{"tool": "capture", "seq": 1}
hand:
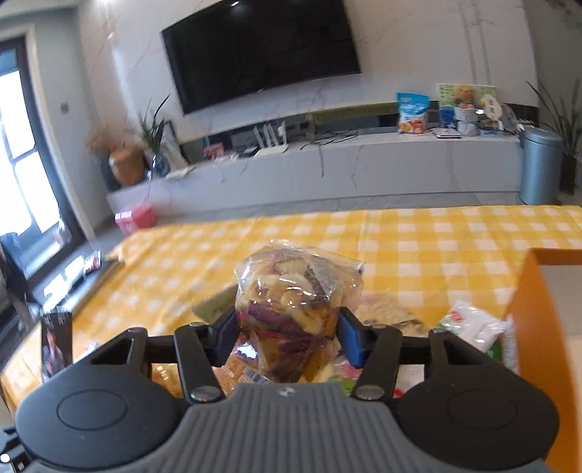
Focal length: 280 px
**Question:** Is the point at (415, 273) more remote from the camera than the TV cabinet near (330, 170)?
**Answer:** nope

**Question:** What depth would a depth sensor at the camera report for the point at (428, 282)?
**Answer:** 0.32 meters

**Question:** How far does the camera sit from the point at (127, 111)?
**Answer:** 1.91 meters

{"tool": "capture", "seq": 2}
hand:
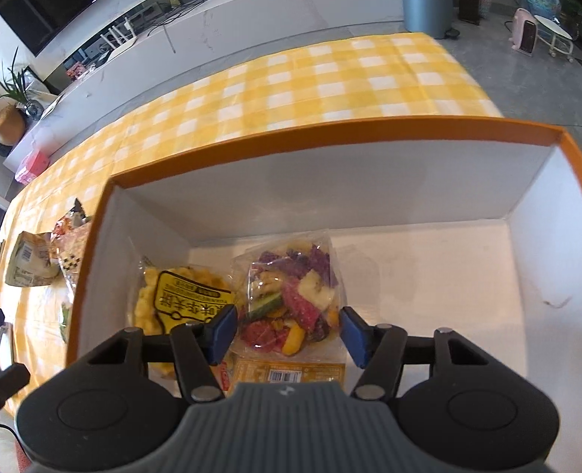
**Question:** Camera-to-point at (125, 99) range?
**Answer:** 1.30 meters

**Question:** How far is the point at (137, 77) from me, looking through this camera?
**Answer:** 1.20 meters

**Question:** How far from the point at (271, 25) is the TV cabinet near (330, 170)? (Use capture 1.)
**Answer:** 0.94 meters

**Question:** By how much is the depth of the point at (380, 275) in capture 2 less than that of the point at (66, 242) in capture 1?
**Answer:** 1.88 meters

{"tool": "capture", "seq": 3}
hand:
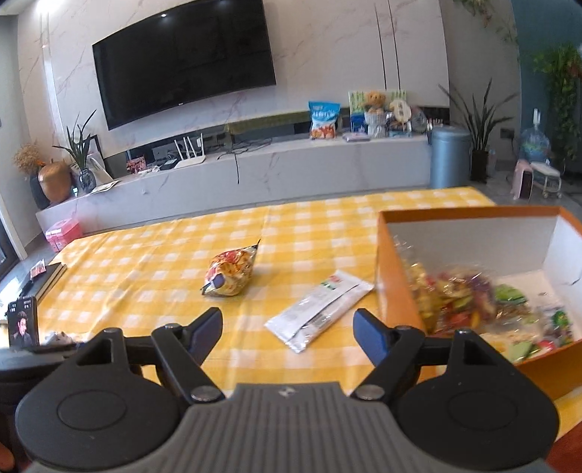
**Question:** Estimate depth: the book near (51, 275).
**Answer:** 0.46 meters

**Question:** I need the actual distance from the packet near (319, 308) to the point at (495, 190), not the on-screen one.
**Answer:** 1.77 meters

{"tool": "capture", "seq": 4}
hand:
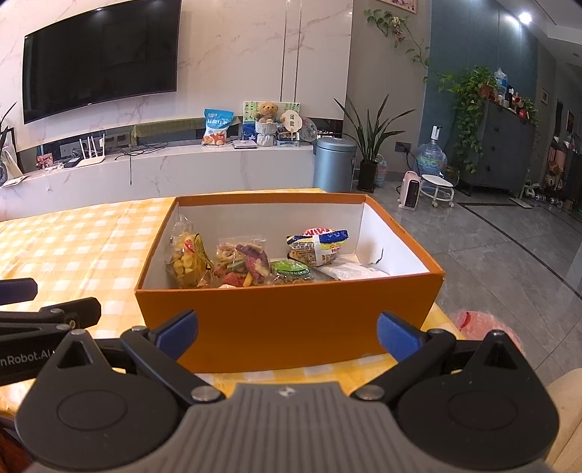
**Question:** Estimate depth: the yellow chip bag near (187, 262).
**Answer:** 0.30 meters

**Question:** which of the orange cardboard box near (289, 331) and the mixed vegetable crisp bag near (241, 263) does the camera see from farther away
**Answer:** the mixed vegetable crisp bag

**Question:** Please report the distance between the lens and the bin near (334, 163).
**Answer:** 1.57 meters

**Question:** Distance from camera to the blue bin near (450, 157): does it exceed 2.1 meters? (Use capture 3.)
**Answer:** nope

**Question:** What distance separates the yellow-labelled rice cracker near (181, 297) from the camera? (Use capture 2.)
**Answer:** 0.17 meters

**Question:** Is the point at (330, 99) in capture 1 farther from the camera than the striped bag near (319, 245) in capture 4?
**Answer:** yep

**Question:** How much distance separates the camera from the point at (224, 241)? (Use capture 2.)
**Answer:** 0.24 meters

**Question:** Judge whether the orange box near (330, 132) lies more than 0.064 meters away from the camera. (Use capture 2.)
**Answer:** yep

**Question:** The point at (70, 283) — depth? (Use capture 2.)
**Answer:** 0.22 meters

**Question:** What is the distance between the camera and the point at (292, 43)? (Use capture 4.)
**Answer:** 1.55 meters

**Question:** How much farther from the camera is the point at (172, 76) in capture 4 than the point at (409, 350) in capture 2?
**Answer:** 1.32 meters

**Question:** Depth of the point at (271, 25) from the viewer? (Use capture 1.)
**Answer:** 1.27 meters

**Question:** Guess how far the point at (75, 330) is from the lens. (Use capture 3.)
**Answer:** 0.34 meters

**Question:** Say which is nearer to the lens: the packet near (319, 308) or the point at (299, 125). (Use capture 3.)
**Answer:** the packet near (319, 308)

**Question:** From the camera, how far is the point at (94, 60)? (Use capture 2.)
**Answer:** 1.18 meters

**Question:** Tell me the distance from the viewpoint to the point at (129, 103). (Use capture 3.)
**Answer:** 1.49 meters

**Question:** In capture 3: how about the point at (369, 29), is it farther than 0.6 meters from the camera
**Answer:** yep

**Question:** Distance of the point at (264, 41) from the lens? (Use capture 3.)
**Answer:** 1.33 meters

